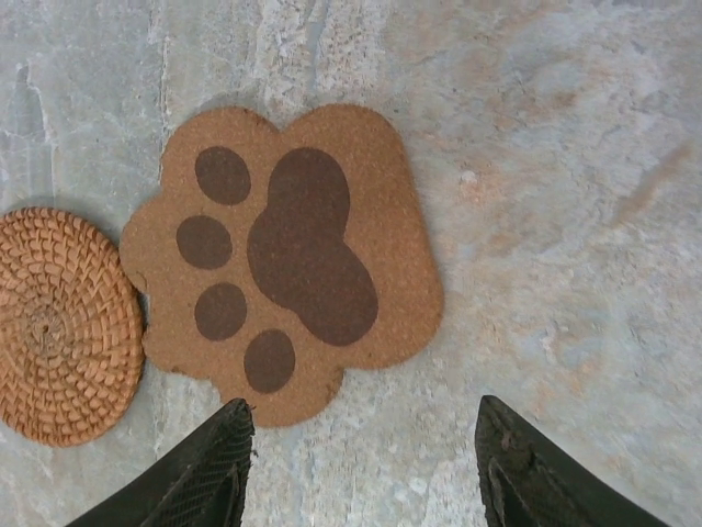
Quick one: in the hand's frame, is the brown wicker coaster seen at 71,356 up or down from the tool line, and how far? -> Down by 4 cm
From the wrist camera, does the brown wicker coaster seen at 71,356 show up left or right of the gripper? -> Left
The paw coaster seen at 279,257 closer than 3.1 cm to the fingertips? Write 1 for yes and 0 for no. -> 0
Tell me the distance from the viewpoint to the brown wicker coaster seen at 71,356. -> 19 cm
